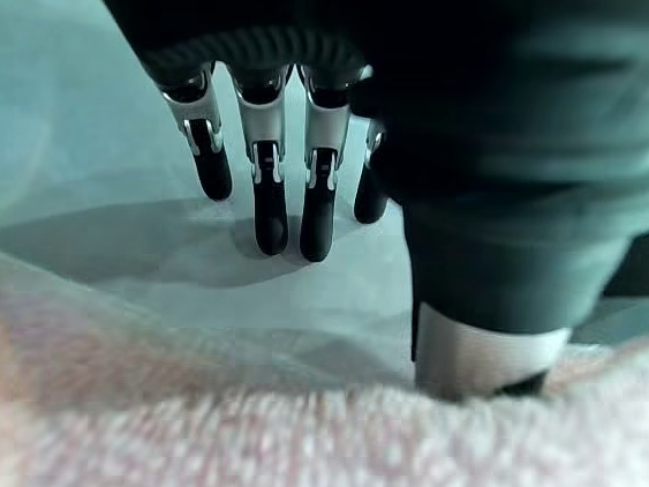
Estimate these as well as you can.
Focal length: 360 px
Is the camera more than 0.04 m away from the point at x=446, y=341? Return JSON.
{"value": true}

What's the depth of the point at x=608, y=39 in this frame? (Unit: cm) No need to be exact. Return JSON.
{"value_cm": 5}

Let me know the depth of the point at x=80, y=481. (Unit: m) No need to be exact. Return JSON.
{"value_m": 0.06}

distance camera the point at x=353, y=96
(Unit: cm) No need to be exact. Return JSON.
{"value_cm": 7}

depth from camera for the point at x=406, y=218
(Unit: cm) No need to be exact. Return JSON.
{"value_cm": 7}

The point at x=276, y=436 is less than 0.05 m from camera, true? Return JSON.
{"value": false}

